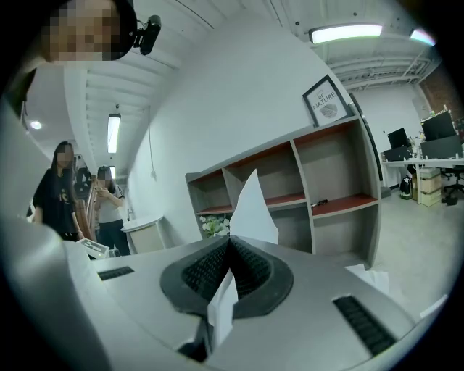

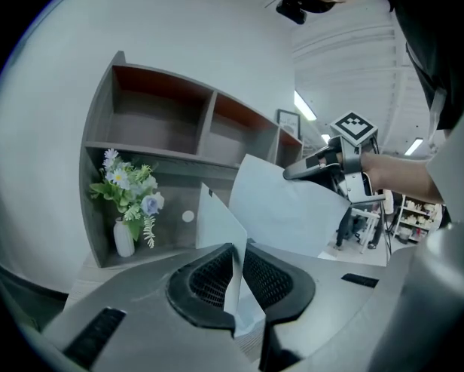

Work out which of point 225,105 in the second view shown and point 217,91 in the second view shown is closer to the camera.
Point 217,91 in the second view shown.
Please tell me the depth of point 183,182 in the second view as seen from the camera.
40.9 centimeters.
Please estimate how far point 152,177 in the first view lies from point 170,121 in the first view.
88.7 centimeters.
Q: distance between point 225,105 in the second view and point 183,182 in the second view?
32.1 centimeters.
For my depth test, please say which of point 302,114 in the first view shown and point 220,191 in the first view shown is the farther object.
Point 220,191 in the first view shown.
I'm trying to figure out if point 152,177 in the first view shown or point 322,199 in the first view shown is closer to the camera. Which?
Point 322,199 in the first view shown.
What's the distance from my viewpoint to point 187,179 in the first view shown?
67.8 centimeters.
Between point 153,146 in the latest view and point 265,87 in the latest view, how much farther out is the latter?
20.8 centimeters.
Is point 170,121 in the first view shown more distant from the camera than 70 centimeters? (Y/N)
Y.
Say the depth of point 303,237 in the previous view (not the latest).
44.5 centimeters.
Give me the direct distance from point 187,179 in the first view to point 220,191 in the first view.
22.8 centimeters.
